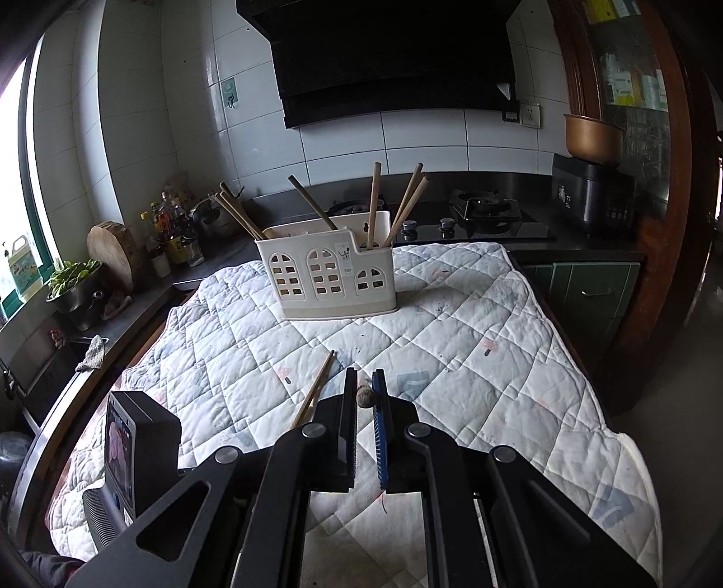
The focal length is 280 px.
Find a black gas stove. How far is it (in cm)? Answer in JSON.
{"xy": [470, 215], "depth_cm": 77.1}
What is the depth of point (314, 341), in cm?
39.3
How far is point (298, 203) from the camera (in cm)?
109.0
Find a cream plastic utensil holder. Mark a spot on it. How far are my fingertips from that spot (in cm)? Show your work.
Where the fingertips would meet: at (362, 385), depth ≈ 12.9 cm
Cream plastic utensil holder: at (322, 272), depth ≈ 38.7 cm
Forward = object depth - fingertip depth = 38.7 - 12.9 = 25.8 cm
Right of the fingertips ≈ -5.4 cm
Down from the fingertips ≈ -8.7 cm
Total distance = sqrt(forward^2 + right^2 + down^2) = sqrt(25.8^2 + (-5.4)^2 + (-8.7)^2) = 27.8 cm
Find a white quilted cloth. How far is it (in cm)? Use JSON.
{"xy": [470, 348], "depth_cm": 33.4}
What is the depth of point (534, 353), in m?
0.303
